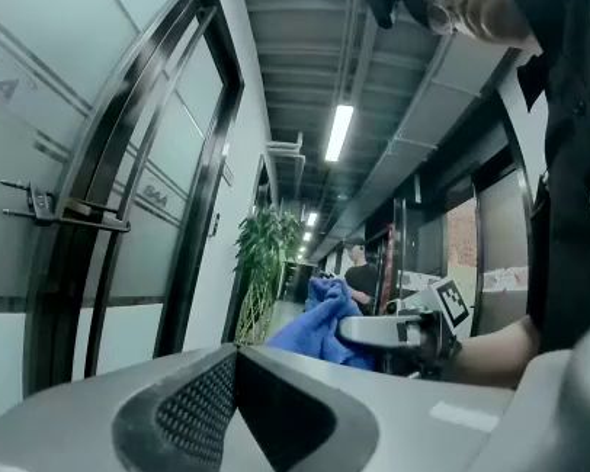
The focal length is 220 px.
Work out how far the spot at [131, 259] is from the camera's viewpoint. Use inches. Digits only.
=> 29.5
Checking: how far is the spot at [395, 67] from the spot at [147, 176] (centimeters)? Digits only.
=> 255.6
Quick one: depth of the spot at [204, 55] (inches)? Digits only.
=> 41.3
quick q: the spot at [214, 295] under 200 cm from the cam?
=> yes
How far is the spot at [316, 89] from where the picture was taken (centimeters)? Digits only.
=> 242.3
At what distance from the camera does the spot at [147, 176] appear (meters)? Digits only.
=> 0.789
